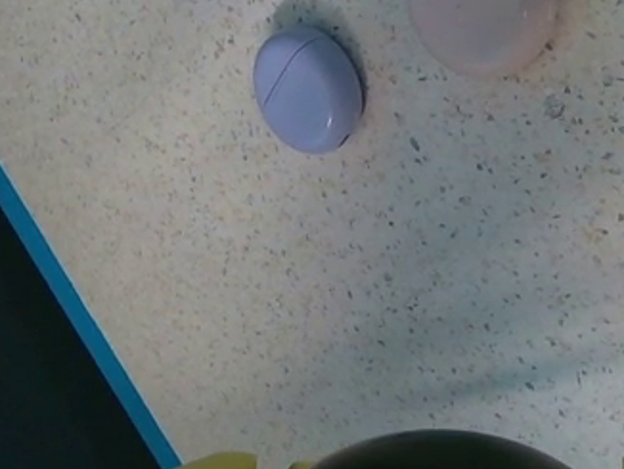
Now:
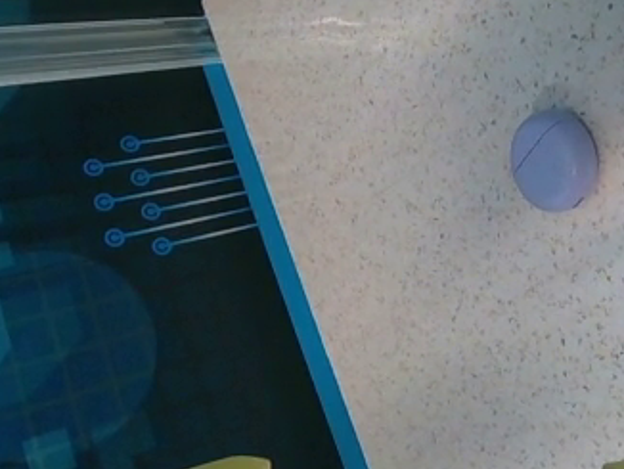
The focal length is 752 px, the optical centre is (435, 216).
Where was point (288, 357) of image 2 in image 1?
[45, 319]
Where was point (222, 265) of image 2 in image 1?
out of view
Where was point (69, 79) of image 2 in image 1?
out of view
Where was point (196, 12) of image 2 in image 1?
out of view
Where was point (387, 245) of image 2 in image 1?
[132, 191]
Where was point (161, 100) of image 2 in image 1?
out of view
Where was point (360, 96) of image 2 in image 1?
[63, 10]
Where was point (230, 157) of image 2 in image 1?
out of view
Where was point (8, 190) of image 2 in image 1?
out of view
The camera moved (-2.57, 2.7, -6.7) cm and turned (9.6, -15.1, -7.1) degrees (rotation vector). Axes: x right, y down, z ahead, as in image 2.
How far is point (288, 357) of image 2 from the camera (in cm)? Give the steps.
In image 1: (45, 319)
Lens distortion: small
Without the rotation = (45, 319) rotated by (-9.6, 15.1, 7.1) degrees = (247, 401)
Disparity in y = 401 − 357 = 44 px
Pixels from centre = 401 − 216 = 185 px
Depth = (focal length × move down − pixels from centre × move ahead) / disparity = (752 × 2.7 − 185 × (-6.7)) / 44 = (2030.4 − (-1239.5)) / 44 = 3269.9 / 44 = 74.3 cm
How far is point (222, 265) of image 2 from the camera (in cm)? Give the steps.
In image 1: out of view, so can't triangulate
Depth by eye ≈ 73.9 cm
